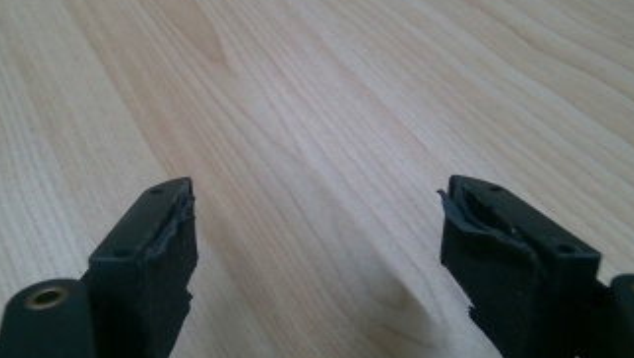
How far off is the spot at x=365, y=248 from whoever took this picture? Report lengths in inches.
4.8in
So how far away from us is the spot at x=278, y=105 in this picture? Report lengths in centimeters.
14.8cm
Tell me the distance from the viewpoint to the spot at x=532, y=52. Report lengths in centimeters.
17.1cm
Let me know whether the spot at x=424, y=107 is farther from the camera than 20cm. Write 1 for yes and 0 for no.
0
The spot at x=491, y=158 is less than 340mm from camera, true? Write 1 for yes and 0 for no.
1
